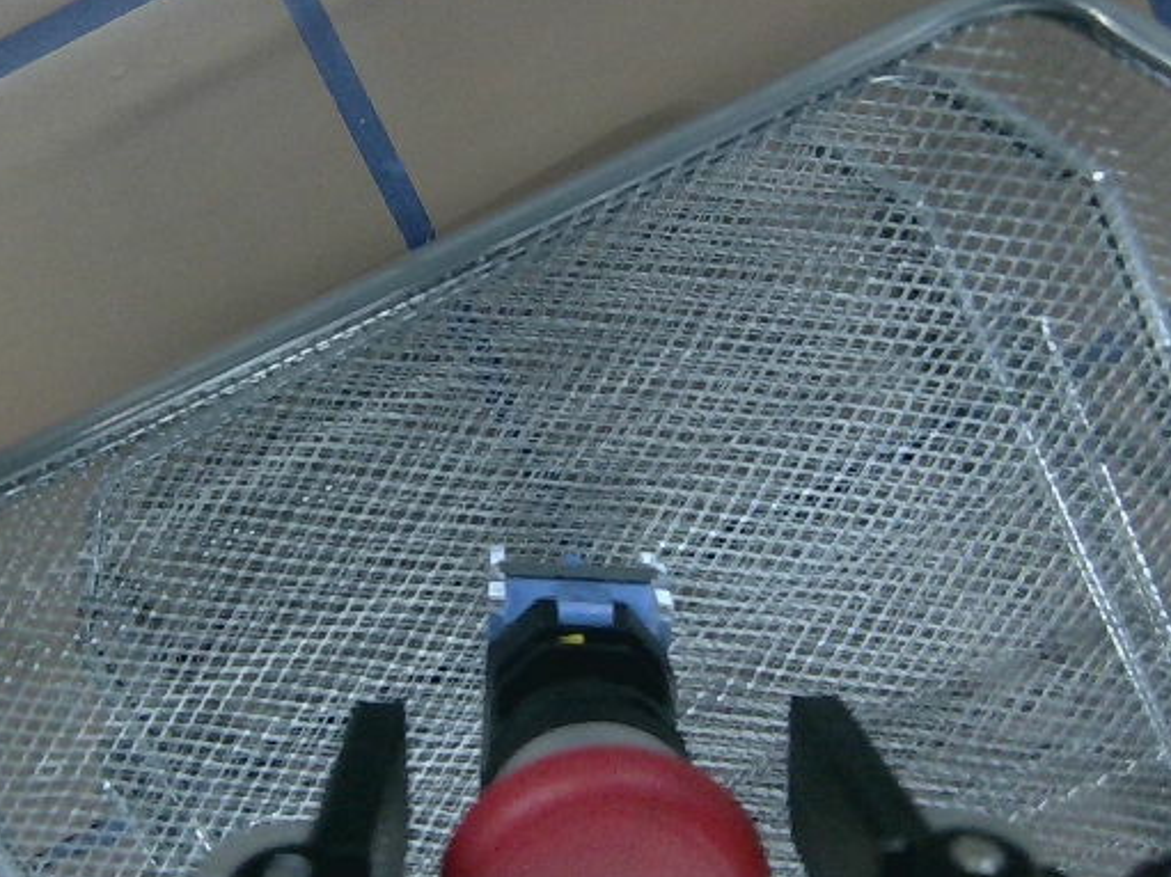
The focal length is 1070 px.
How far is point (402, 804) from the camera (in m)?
0.14
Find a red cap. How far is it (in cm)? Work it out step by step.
Position in the image: (596, 834)
Edges: (457, 833), (757, 833)
Span in the image = 757 − 457 = 300 px
Actual span ≈ 3.7 cm
Depth = focal length × actual span ÷ span in the image = 1070 × 3.7 ÷ 300 = 13.2 cm
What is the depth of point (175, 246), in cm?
33.4
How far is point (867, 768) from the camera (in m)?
0.13
